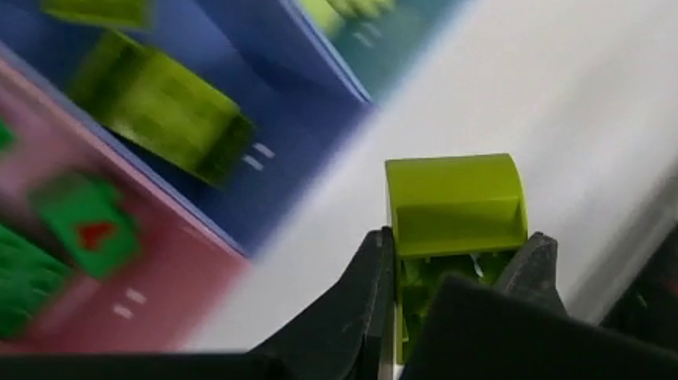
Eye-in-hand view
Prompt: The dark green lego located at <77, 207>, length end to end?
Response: 38 millimeters

